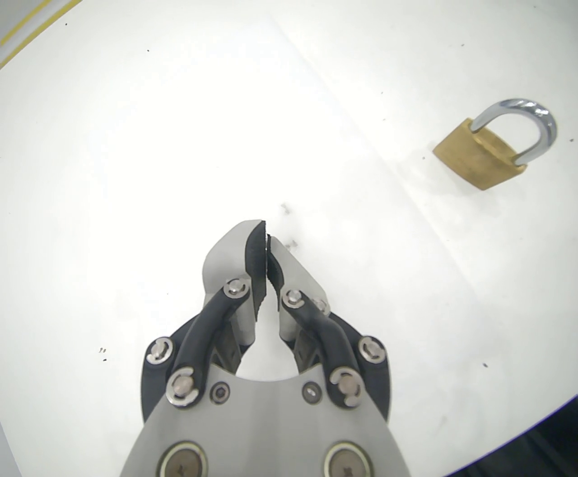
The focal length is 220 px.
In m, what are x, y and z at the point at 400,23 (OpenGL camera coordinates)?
(0.108, 0.185, -0.167)

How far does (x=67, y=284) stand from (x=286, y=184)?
0.208 metres

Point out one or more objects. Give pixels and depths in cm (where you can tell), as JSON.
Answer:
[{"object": "white table", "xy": [135, 135], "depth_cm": 18.8}, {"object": "brass padlock", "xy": [480, 156], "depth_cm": 12.2}, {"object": "silver shackle", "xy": [537, 121]}]

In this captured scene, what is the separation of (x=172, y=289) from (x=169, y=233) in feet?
0.143

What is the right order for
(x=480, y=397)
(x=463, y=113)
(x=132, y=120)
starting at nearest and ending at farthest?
1. (x=480, y=397)
2. (x=463, y=113)
3. (x=132, y=120)

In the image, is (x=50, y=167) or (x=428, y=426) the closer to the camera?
(x=428, y=426)

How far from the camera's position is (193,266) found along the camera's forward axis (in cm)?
16.4

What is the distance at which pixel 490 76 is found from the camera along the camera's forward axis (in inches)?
5.94

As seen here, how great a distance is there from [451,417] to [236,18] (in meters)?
0.364

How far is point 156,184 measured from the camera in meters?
0.178

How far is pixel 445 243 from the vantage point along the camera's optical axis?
141 mm

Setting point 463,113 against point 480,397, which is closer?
point 480,397

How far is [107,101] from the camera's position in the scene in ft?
0.653

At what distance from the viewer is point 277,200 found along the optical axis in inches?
6.34

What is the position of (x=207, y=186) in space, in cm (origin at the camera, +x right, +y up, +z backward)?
(-5.2, 4.3, -17.1)

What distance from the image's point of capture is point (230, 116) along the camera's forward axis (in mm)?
176

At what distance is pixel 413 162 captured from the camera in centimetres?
15.1

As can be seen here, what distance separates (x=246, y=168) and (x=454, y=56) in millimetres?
192
